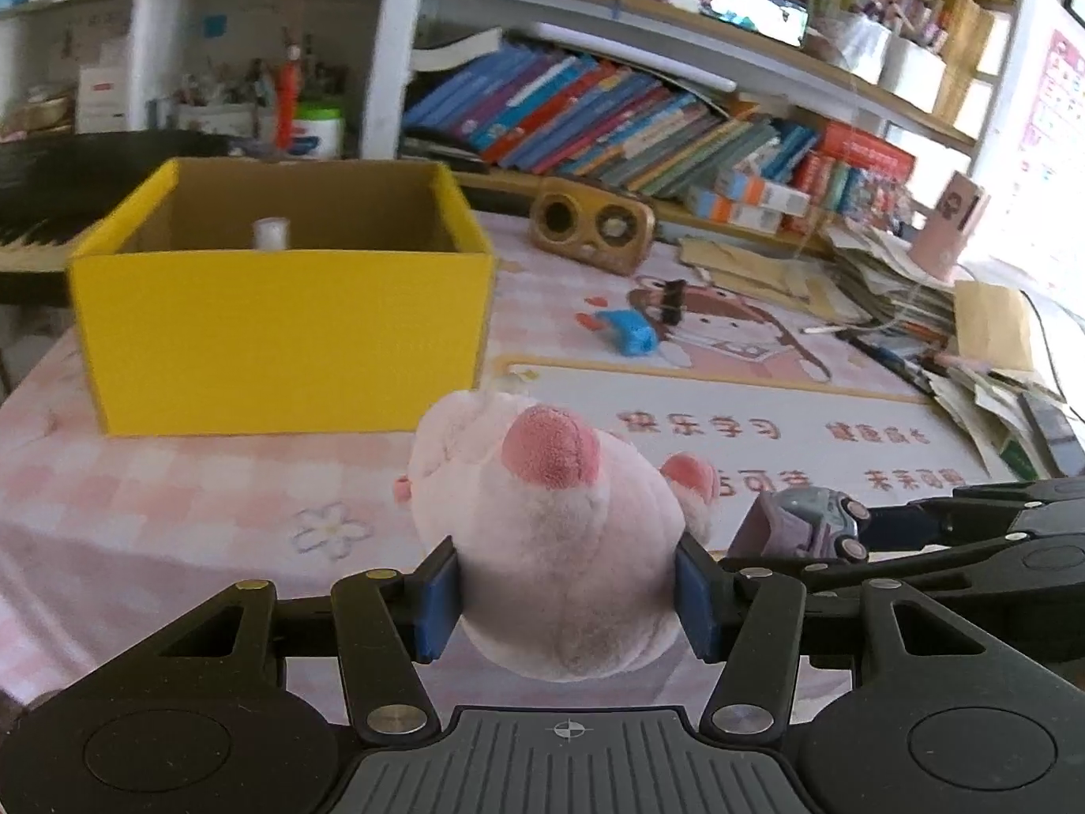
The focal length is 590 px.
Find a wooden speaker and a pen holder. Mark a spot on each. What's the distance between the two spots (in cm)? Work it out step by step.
Wooden speaker: pixel (585, 224), depth ≈ 62.6 cm
Pen holder: pixel (914, 70), depth ≈ 68.1 cm
Gap in the image plane ≈ 59.3 cm
Depth gap = 68.1 − 62.6 = 5.5 cm
Distance = √(gap in the image plane² + depth gap²) = √(59.3² + 5.5²) = 59.6 cm
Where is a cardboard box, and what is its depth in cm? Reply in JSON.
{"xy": [348, 331], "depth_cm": 29.6}
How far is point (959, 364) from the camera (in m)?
0.607
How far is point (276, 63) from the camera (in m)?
0.752
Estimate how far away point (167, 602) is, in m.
0.215
